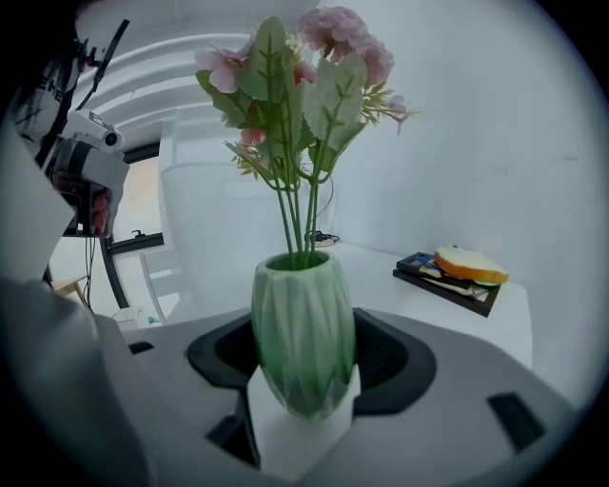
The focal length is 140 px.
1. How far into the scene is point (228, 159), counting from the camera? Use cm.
Its depth is about 89.5 cm.
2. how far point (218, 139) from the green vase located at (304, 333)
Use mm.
About 1288 mm, straight-line.
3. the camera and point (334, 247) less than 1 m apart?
yes
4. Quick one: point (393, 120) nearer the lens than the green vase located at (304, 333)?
no
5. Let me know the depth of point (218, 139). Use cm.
Close to 83.8 cm.
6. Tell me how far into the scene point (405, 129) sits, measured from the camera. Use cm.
It's 30.1 cm away.
